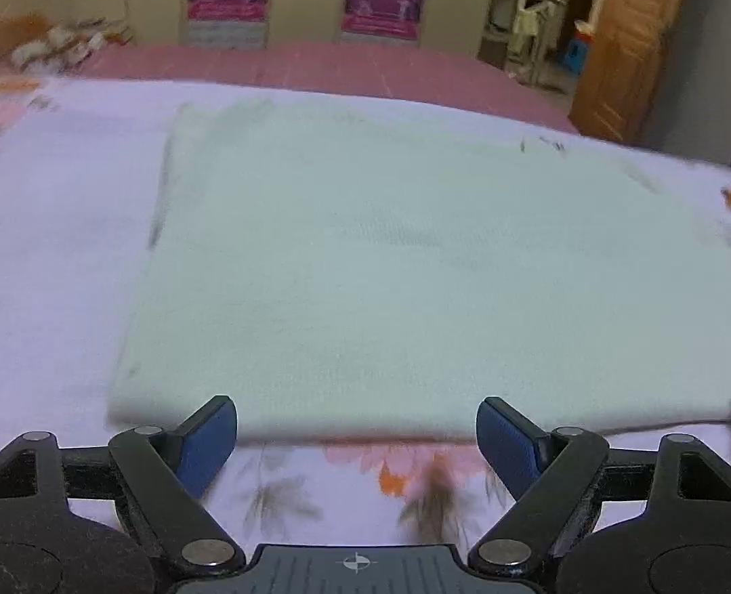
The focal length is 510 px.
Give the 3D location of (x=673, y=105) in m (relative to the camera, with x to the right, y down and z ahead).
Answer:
(1.886, -1.150, 2.525)

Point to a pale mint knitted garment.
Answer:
(425, 278)

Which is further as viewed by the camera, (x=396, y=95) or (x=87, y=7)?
(x=87, y=7)

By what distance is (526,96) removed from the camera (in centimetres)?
157.8

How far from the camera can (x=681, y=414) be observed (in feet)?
0.668

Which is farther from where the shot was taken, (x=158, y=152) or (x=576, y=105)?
(x=576, y=105)

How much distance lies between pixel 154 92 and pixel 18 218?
0.196 metres

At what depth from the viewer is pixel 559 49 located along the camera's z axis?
5.231 meters

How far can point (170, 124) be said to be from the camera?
1.116 ft

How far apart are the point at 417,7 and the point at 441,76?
0.893m

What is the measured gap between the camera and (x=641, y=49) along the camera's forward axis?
244.6 cm

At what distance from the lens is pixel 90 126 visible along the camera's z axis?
0.325m

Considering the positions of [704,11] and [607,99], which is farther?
[607,99]

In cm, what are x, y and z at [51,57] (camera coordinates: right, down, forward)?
(-102.9, -78.3, 130.0)

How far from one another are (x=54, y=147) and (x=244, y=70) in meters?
1.391

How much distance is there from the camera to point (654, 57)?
2324mm

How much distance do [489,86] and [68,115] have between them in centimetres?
153.1

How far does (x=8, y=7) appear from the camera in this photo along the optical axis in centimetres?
126.5
